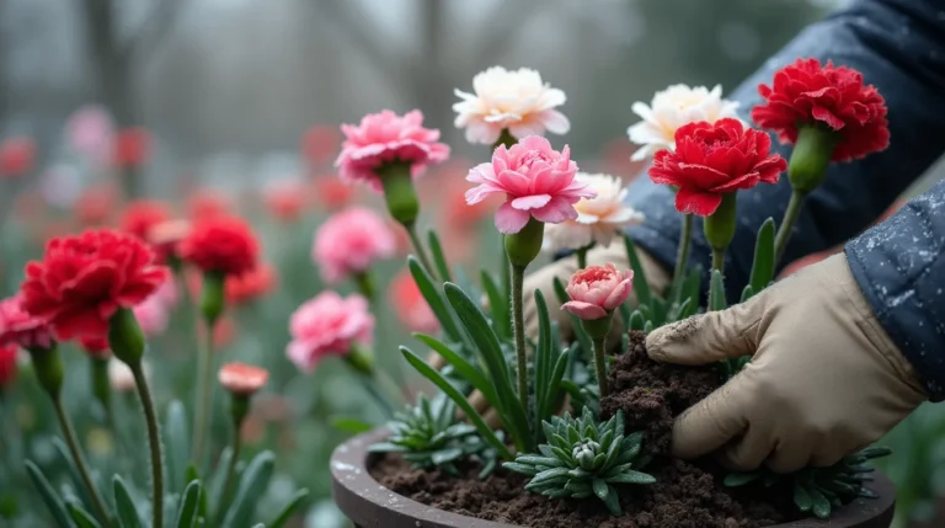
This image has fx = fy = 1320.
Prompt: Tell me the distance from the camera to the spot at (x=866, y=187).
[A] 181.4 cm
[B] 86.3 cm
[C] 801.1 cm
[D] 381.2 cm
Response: B

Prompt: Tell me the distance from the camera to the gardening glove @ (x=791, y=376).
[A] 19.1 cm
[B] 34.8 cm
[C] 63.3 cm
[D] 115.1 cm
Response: C

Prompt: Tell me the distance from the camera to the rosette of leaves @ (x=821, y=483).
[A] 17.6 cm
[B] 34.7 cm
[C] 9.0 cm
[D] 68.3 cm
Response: D

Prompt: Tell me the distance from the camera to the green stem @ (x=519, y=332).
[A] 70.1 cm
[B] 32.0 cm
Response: A

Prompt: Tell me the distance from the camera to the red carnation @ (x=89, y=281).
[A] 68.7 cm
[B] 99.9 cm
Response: A

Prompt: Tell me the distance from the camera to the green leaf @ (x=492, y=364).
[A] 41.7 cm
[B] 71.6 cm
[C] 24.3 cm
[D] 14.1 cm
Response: B

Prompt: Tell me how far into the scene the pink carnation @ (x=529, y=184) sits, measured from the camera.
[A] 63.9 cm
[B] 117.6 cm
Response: A

